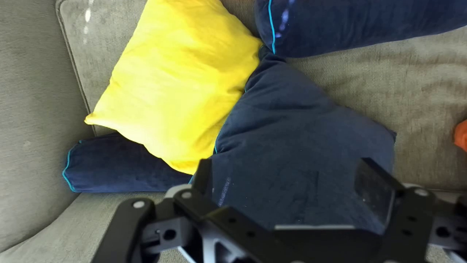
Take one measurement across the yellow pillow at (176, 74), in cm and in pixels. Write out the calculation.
Physical size ≈ 28.7 cm
Edge pixels: (125, 47), (234, 104)
Apparent size = sqrt((234 - 125)^2 + (104 - 47)^2) = 123 px
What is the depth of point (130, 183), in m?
0.693
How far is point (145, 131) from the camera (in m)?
0.602
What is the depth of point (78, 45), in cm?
72.0
